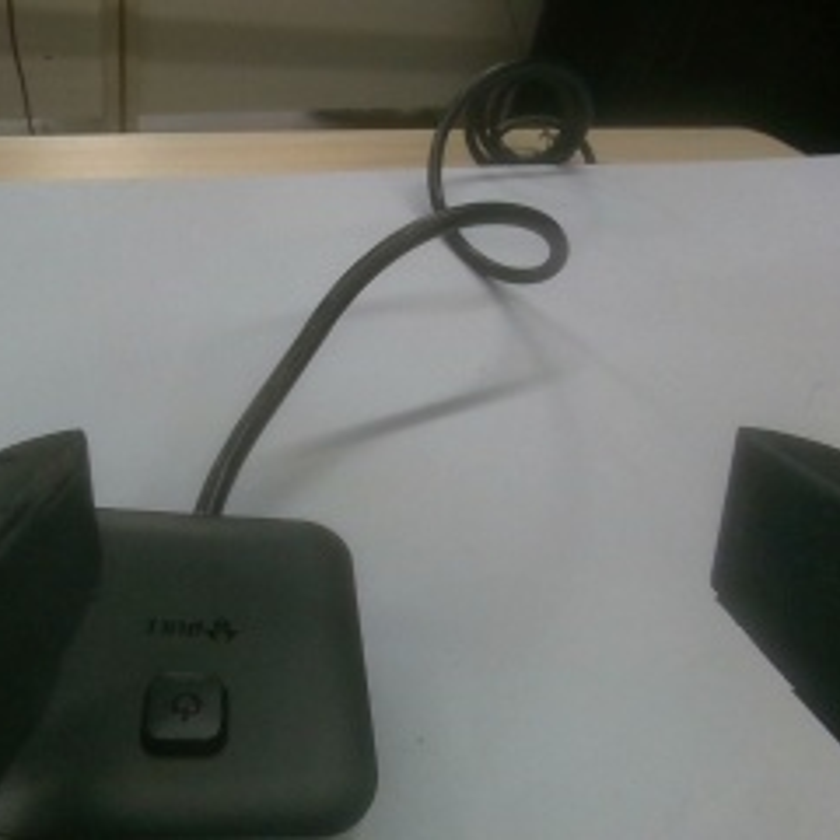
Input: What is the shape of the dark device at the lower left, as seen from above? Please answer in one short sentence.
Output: The device has a roughly square shape with rounded corners.
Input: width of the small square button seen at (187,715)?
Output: 12mm.
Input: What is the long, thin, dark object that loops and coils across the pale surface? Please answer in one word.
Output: Cable
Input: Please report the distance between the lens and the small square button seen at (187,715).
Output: 118mm.
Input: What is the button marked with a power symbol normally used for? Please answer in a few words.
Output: Switching power on or off
